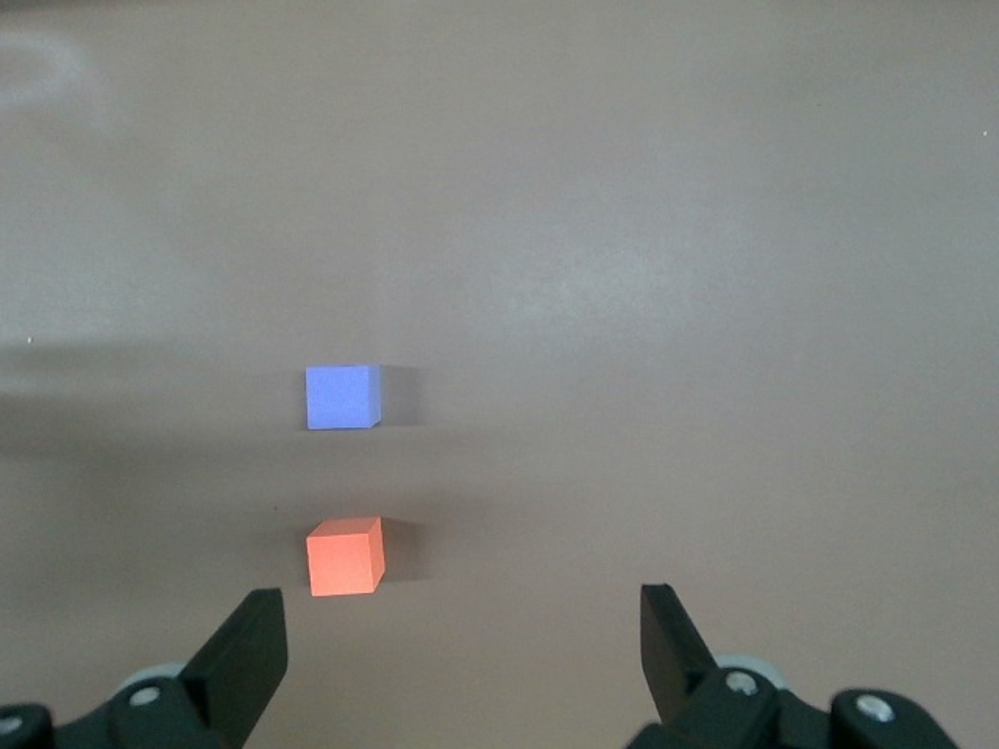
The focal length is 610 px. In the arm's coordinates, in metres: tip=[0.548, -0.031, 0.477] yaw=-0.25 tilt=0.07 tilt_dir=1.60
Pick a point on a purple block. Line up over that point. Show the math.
Purple block: at (342, 397)
Going straight down, the gripper lands at: (498, 412)
Error right in the picture ≈ -0.148 m
Error up in the picture ≈ 0.023 m
Picture right, in the arm's axes = (cos(yaw), sin(yaw)) = (cos(-0.25), sin(-0.25)) = (0.969, -0.247)
Picture up, in the arm's axes = (-sin(yaw), cos(yaw)) = (0.247, 0.969)
Move = error right × picture right + error up × picture up = -0.148 × (0.969, -0.247) + 0.023 × (0.247, 0.969) = (-0.138, 0.059) m
Goal = tip + move = (0.548, -0.031) + (-0.138, 0.059) = (0.410, 0.028) m
Length of the move = √((-0.138)² + 0.059²) = 0.150 m
Lined up already (within 0.02 m)? 0.150 ≥ 0.02, so no
